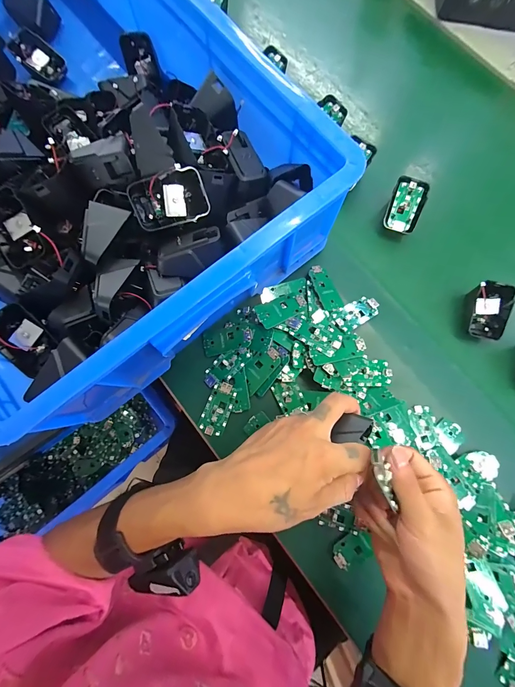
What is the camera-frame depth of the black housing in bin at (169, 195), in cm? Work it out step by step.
Opposite edges: (133, 212), (204, 188)
Real size across the view: about 7.3 cm
Size in the image = sqrt((204 - 133)^2 + (212 - 188)^2) = 75 px
Focal length: about 310 px
Distance = focal length * real size / size in the image = 310 * 7.3 / 75 = 30.2 cm
